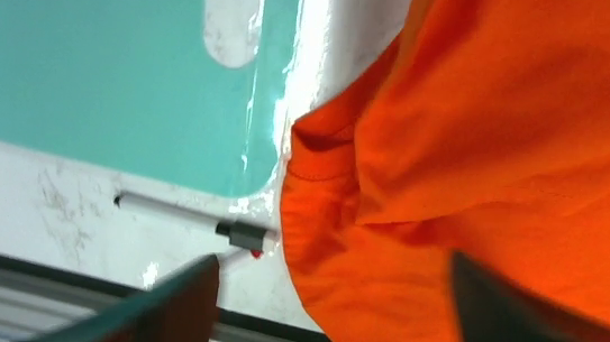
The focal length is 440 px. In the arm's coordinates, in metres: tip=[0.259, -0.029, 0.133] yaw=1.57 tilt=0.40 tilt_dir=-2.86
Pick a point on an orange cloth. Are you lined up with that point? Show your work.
Orange cloth: pixel (516, 135)
Spot straight below the gripper: (357, 155)
Offset right in the image ≈ 0.082 m
Offset up in the image ≈ 0.013 m
Image right, in the arm's axes = (cos(yaw), sin(yaw)) = (cos(1.57), sin(1.57)) = (0.001, 1.000)
Image up, in the arm's axes = (-sin(yaw), cos(yaw)) = (-1.000, 0.001)
Move = offset right * image right + offset up * image up = 0.082 * (0.001, 1.000) + 0.013 * (-1.000, 0.001) = (-0.013, 0.082) m
Goal = tip + move = (0.259, -0.029) + (-0.013, 0.082) = (0.246, 0.053) m
Distance to move = sqrt((-0.013)^2 + 0.082^2) = 0.083 m
Lined up (within 0.02 m)? 0.083 >= 0.02, so no
